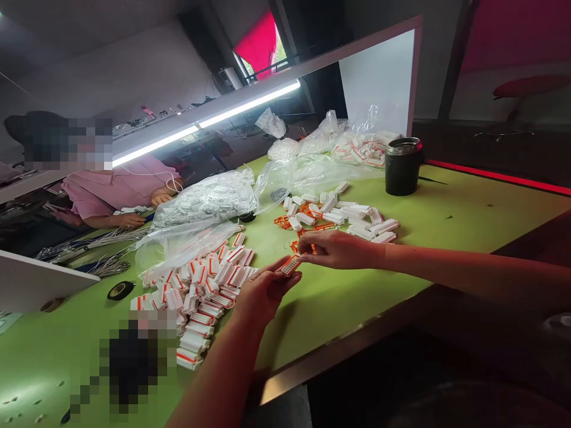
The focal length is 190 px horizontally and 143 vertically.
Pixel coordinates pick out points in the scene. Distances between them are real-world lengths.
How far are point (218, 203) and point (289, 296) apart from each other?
1.234 ft

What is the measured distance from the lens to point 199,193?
594mm

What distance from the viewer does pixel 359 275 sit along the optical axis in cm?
33.6

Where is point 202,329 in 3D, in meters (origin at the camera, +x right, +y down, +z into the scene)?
(-0.147, 0.270, 0.345)

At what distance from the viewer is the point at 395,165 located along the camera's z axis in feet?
1.32

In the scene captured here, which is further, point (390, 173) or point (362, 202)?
point (362, 202)

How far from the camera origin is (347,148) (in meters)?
0.57

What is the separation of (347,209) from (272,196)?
249 mm

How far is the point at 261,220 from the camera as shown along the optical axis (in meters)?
0.56

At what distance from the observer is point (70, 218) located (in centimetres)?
202.4

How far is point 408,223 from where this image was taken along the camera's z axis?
398 mm

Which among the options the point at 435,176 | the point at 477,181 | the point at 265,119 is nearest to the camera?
the point at 477,181

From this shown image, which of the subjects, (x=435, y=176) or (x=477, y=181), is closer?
(x=477, y=181)

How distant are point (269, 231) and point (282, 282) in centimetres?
19.9

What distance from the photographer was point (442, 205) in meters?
0.40

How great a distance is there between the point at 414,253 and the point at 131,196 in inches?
45.26

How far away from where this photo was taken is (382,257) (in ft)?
0.86

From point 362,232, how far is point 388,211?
10.4cm

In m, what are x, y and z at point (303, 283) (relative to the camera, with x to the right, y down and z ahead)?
(0.034, 0.171, 0.362)

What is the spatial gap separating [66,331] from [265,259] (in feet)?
1.89

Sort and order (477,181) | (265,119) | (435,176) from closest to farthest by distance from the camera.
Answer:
(477,181) → (435,176) → (265,119)

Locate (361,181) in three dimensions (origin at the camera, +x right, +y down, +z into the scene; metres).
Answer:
(0.218, -0.124, 0.554)
